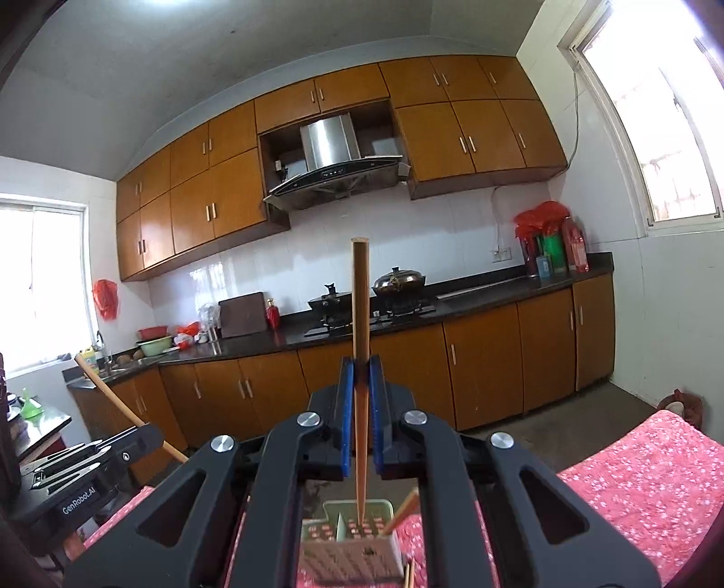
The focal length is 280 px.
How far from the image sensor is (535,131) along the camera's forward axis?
1.36 meters

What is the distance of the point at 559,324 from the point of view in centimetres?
124.3

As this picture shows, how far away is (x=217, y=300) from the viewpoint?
81.40 inches

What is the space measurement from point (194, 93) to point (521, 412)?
10.938 ft

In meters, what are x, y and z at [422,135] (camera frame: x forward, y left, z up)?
(1.448, -0.362, 0.940)

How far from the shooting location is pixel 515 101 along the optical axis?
134.9 centimetres

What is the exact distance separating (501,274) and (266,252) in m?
1.71

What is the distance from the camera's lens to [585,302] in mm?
1207

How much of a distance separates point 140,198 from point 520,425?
319.5 cm

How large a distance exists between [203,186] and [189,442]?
187.1 centimetres

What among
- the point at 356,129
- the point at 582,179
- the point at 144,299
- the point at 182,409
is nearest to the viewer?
the point at 582,179

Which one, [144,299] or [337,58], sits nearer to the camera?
[337,58]

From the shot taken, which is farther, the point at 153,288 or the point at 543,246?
the point at 153,288

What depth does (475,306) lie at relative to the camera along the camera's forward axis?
1292mm

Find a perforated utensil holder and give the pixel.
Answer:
(351, 550)

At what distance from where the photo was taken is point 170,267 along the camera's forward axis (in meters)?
1.98

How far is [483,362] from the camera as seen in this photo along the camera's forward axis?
1.31m

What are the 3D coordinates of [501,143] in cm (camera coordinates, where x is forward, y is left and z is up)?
(139.6, -87.0, 93.7)
